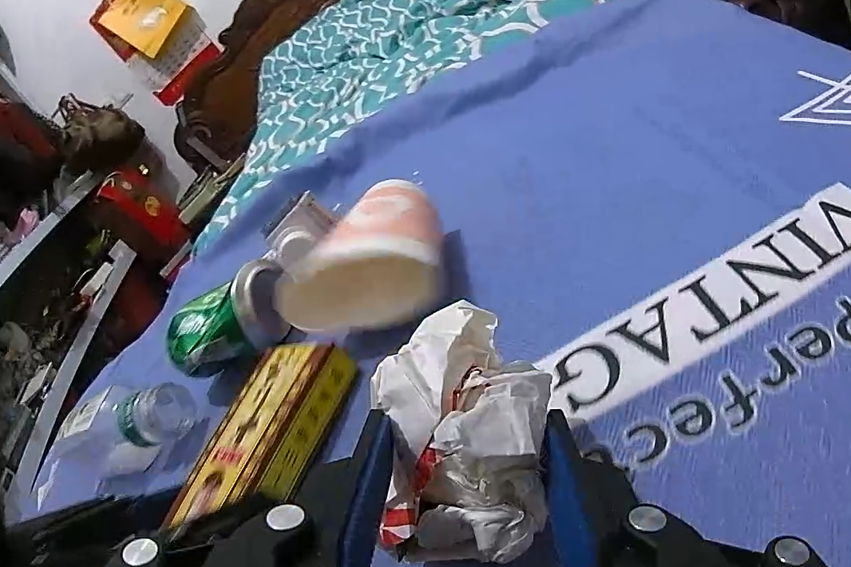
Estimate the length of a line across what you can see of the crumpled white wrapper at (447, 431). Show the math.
Physical size ≈ 3.6 cm
Edge pixels: (395, 431), (544, 432)
Size in the image = √((544 − 395)² + (432 − 431)²) = 149 px
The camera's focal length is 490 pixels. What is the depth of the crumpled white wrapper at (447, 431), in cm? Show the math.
Distance = focal length × physical size / size in the image = 490 × 3.6 / 149 = 11.8 cm
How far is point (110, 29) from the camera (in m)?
1.56
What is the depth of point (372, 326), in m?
0.25
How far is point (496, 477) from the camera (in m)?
0.11
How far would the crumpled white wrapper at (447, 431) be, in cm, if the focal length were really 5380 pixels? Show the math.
Distance = focal length × physical size / size in the image = 5380 × 3.6 / 149 = 130.0 cm
